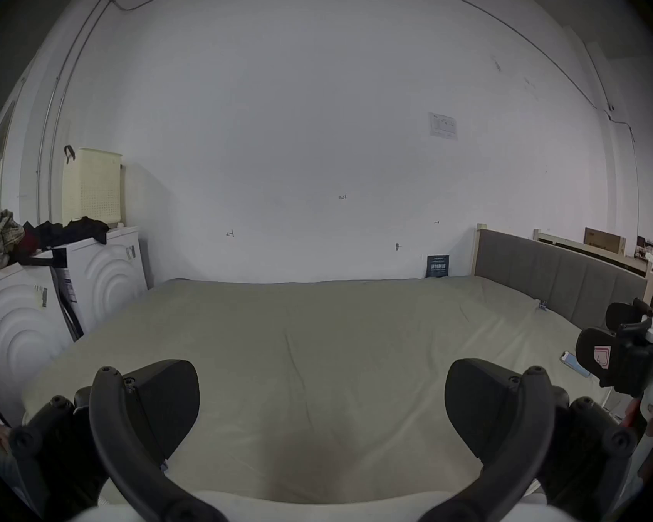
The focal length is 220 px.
pixel x=369, y=422 depth (from camera): 37cm
pixel x=211, y=281 depth (from camera): 113cm
pixel x=263, y=323 depth (from camera): 75cm
pixel x=195, y=100 depth (from camera): 93cm
pixel x=355, y=373 depth (from camera): 52cm
pixel x=283, y=199 depth (from camera): 115cm
